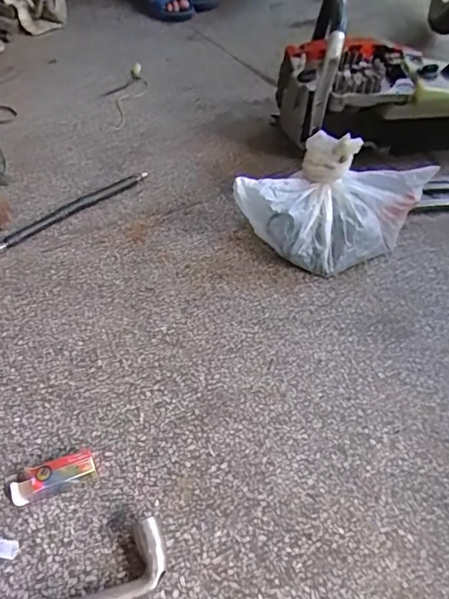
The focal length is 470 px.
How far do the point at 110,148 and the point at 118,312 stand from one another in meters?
0.438

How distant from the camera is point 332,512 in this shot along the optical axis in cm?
46.2

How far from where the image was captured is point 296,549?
1.430 feet

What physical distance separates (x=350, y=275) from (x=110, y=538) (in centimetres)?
47.3

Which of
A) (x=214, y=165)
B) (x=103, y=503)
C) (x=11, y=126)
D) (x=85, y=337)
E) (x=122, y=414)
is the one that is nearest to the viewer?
(x=103, y=503)

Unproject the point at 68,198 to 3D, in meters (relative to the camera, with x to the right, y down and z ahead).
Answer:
(-0.265, -0.170, 0.794)

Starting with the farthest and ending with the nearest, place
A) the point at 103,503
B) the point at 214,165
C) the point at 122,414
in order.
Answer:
the point at 214,165 > the point at 122,414 > the point at 103,503

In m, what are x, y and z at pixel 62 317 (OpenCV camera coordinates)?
(-0.221, 0.025, 0.624)

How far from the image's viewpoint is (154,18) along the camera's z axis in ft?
5.054

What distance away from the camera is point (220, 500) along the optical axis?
46.4cm

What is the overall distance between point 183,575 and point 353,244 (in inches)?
19.01

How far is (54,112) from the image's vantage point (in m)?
1.045

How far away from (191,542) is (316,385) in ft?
0.760

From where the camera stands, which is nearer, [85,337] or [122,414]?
[122,414]

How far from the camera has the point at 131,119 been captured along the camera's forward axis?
102.2 centimetres

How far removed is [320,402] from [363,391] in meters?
0.054

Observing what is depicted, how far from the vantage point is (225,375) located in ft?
1.872

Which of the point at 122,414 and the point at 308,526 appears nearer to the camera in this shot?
the point at 308,526

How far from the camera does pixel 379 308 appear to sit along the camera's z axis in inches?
25.91

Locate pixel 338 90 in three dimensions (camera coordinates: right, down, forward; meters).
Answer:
(0.191, -0.353, 0.849)

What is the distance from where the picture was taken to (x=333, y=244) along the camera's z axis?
687 mm

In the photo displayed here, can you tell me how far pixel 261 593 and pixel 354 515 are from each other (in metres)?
0.120

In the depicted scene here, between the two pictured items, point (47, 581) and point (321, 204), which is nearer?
point (47, 581)
